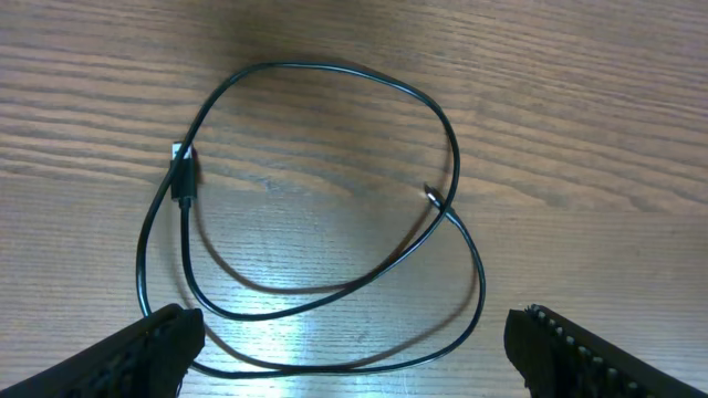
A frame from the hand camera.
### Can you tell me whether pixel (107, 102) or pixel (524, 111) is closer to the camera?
Pixel (107, 102).

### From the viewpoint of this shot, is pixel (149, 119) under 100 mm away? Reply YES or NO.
NO.

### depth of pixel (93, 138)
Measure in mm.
233 mm.

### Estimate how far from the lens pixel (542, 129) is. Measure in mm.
285 mm.

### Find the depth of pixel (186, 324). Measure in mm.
99 mm.

